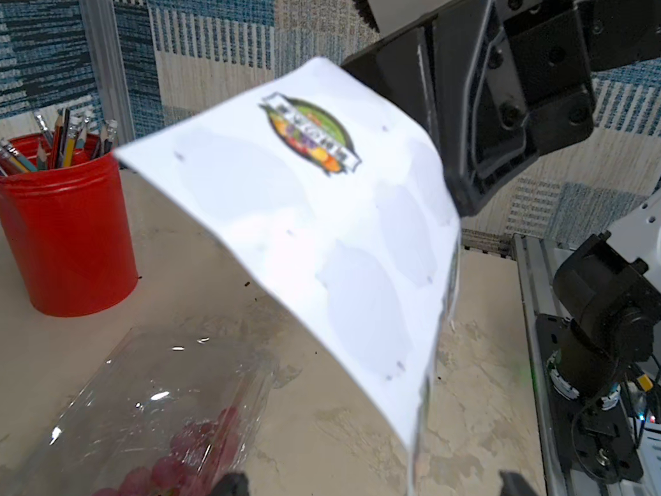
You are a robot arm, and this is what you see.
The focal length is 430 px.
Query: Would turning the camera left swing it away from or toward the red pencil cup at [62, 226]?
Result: toward
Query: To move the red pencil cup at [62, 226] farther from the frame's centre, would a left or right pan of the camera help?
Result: right
